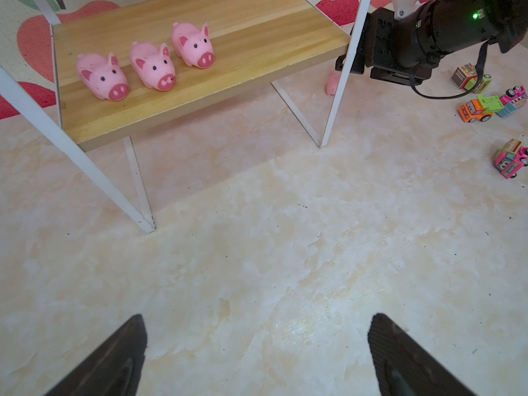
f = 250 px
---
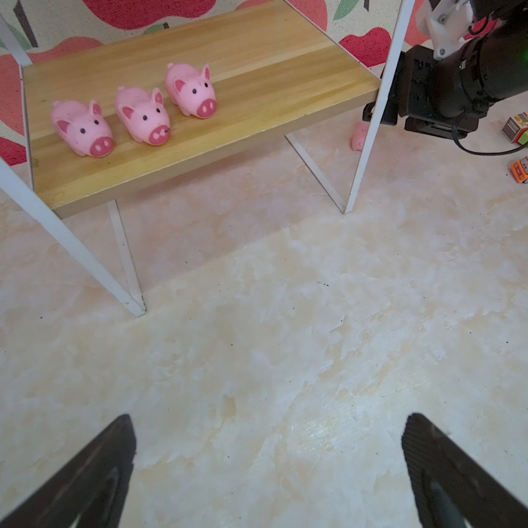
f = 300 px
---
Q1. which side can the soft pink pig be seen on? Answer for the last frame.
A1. left

